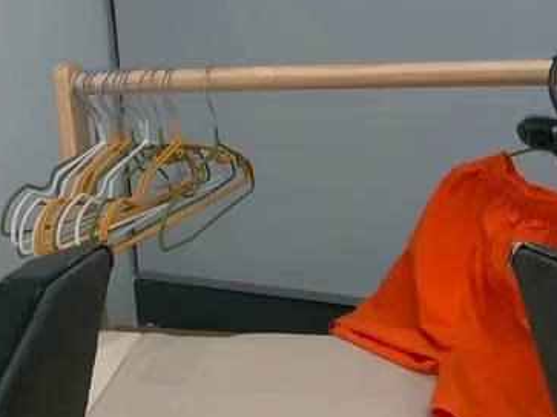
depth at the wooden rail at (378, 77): 0.64 m
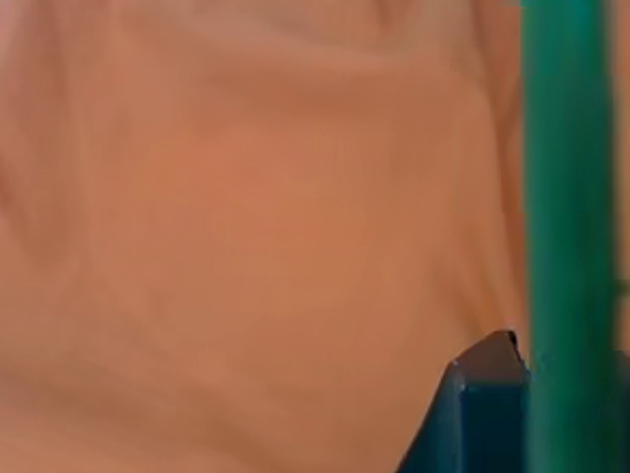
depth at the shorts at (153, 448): 0.21 m
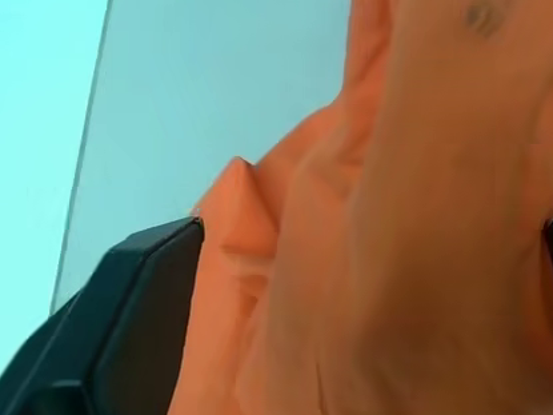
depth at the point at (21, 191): 0.27 m
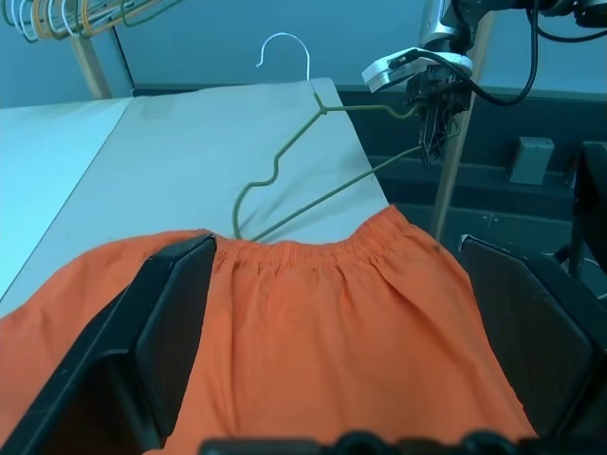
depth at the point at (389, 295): 0.29 m
